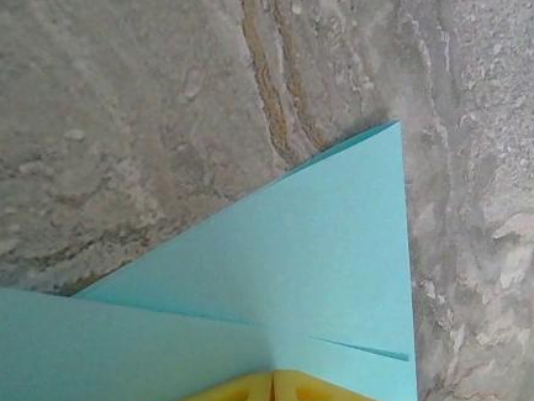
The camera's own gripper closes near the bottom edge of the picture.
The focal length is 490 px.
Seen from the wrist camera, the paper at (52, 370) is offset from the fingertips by 28 mm to the left.
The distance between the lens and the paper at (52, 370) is 63 mm.
